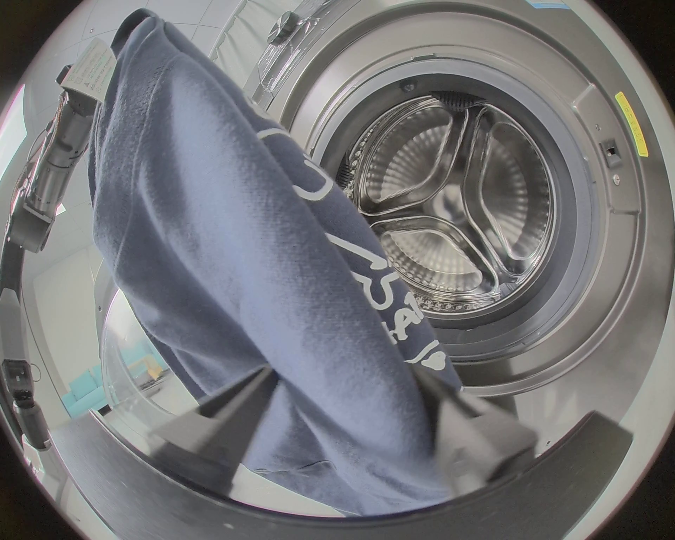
Is the spot at pixel (473, 201) in front of the spot at pixel (461, 359), as seen from the camera?

no

Guess how far the drum seen at (457, 211) is from the lens. Tell me briefly.

36.5 cm, roughly.

Tell me the distance from the viewpoint to the spot at pixel (361, 202). Answer in a sentence.

I'd estimate 52.5 cm.

distance camera the spot at pixel (426, 227)
Tell me briefly.

Somewhere near 43.5 cm.

What's the depth to the spot at pixel (490, 257)? Tell me briefly.

Around 36.3 cm.

Could you work out the distance between the spot at pixel (490, 257) and the drum seen at (457, 211)? Tell me briefly.

Around 13.9 cm, point to point.

